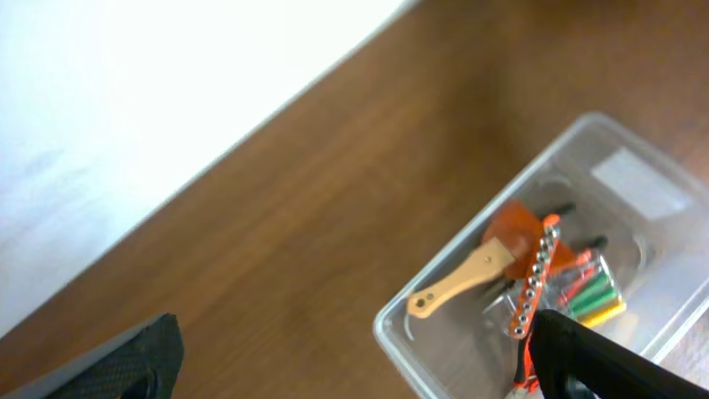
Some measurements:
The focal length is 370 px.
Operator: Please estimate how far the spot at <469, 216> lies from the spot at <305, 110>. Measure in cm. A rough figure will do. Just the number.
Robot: 26
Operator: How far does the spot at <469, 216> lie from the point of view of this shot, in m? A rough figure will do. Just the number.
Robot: 0.45
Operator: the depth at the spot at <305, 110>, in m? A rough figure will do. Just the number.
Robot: 0.51
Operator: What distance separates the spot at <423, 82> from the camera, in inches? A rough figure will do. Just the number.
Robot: 20
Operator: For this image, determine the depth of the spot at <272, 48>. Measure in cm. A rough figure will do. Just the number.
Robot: 43
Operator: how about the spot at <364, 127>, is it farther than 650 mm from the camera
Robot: no
